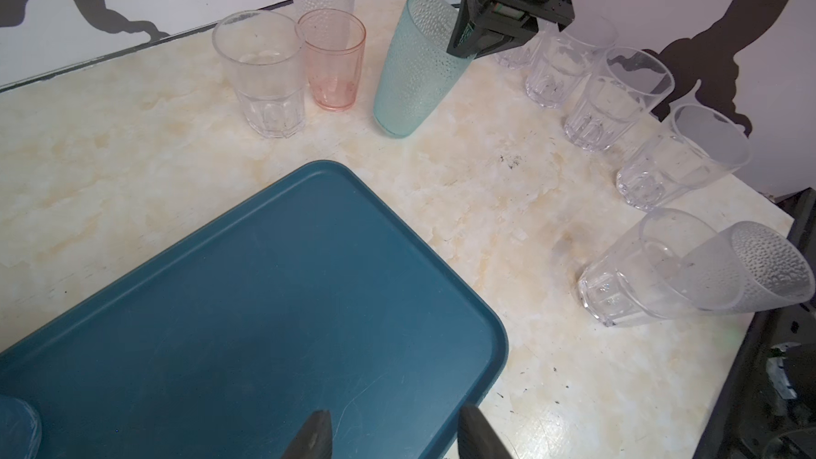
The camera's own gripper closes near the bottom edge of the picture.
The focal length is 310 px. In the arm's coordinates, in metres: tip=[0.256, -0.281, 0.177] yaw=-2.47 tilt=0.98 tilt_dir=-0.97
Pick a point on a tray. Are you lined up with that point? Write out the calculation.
Tray: at (301, 310)
Where the gripper would land if lowered straight down: (367, 433)
Offset right in the picture: about -0.061 m
Offset up in the picture: about 0.089 m
Picture right, in the arm's axes = (cos(yaw), sin(yaw)) = (cos(-2.47), sin(-2.47)) = (-0.783, -0.622)
Picture up, in the arm's axes = (-sin(yaw), cos(yaw)) = (0.622, -0.783)
Move = offset right * picture right + offset up * picture up = -0.061 * (-0.783, -0.622) + 0.089 * (0.622, -0.783) = (0.103, -0.032) m
Target = tip + move = (0.256, -0.281) + (0.103, -0.032) = (0.359, -0.313) m
Length of the move = sqrt(0.103^2 + (-0.032)^2) = 0.108 m
Lined up (within 0.02 m)? 0.108 >= 0.02, so no
